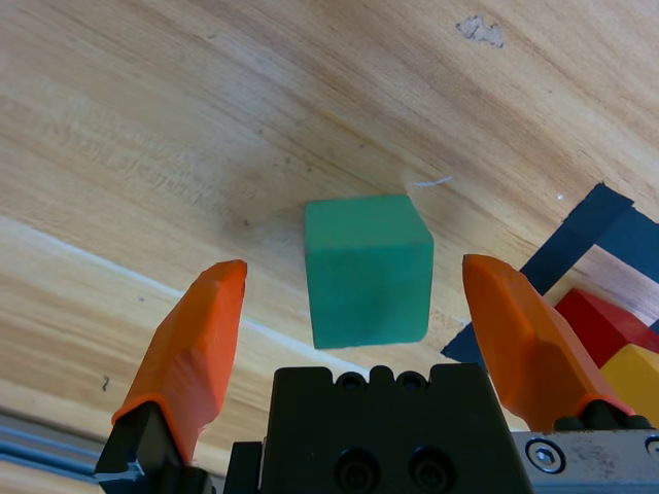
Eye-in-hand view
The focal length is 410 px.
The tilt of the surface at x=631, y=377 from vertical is 1 deg.
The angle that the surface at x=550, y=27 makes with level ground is 0 deg.
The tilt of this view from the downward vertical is 29 deg.
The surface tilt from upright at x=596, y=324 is 3 deg.
